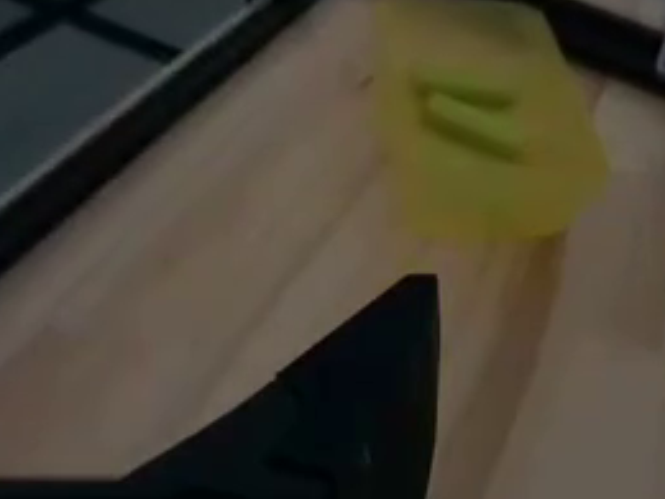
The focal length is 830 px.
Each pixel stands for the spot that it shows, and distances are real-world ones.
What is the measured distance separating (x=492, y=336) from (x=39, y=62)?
1.714 m

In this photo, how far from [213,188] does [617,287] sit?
25.8 cm

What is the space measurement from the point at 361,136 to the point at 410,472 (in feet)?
1.640

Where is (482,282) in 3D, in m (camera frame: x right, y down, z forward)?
(0.091, 0.020, 0.495)

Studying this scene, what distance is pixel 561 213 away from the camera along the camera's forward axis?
1.686 feet

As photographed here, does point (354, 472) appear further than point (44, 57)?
No

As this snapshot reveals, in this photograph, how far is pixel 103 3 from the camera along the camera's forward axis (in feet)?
6.977

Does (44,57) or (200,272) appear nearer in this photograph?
(200,272)

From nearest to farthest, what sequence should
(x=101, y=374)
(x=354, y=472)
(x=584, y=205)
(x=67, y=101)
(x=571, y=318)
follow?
1. (x=354, y=472)
2. (x=101, y=374)
3. (x=571, y=318)
4. (x=584, y=205)
5. (x=67, y=101)

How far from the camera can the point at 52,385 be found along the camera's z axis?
430 mm

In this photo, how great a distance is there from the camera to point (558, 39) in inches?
26.41

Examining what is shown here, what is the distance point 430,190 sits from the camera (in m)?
0.506

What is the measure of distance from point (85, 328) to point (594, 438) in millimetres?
268

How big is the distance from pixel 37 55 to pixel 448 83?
1.584 m

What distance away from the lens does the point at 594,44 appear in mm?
665

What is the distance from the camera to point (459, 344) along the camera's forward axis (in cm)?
46.3

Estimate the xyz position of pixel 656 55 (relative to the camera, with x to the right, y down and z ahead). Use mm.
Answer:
(275, -165, 663)

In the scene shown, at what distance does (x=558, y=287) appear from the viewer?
1.630 feet

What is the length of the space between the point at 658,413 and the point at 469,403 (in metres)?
0.106

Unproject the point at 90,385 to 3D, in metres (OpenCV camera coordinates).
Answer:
(-0.113, 0.064, 0.432)

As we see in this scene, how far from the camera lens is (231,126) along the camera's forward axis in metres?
0.571

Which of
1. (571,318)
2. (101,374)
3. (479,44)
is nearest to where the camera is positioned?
(101,374)

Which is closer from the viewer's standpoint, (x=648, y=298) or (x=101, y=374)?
(x=101, y=374)
